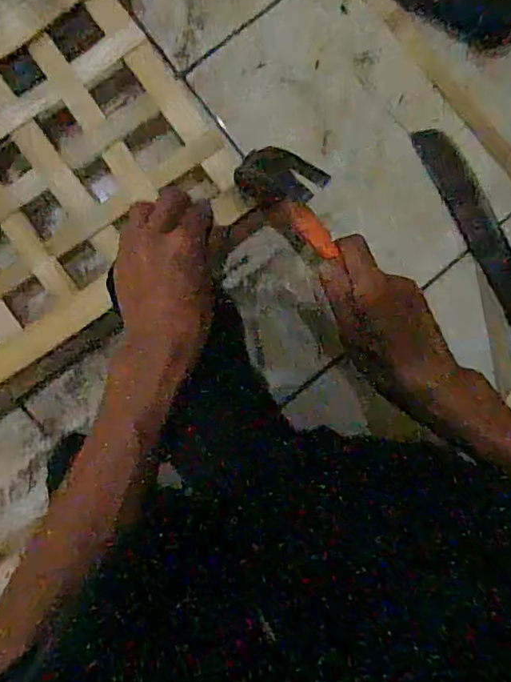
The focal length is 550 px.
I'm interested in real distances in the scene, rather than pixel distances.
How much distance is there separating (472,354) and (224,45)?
0.379 m

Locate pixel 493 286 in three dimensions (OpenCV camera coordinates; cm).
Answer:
(22.9, -5.5, 53.4)

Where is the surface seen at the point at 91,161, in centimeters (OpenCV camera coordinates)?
(-13.3, -14.7, 42.4)

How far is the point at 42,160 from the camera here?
419mm

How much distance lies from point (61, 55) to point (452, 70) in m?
0.358

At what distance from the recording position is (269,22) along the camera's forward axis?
473mm

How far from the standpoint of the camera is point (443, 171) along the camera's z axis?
0.518 meters

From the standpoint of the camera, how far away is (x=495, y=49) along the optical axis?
49.2 cm

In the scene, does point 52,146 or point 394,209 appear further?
point 394,209

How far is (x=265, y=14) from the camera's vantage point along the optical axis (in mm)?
471

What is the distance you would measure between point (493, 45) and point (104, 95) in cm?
36.3

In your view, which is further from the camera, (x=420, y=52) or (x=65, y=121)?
(x=420, y=52)

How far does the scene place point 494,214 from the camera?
0.522 metres

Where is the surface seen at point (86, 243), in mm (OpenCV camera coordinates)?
(-138, -80, 434)

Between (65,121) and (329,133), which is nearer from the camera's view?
(65,121)

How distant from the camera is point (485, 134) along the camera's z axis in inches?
20.46

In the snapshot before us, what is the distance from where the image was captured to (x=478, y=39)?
1.607 feet

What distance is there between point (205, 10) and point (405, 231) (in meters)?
0.277

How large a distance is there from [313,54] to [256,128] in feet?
0.294

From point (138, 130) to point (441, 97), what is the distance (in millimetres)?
294

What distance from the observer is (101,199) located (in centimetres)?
42.9
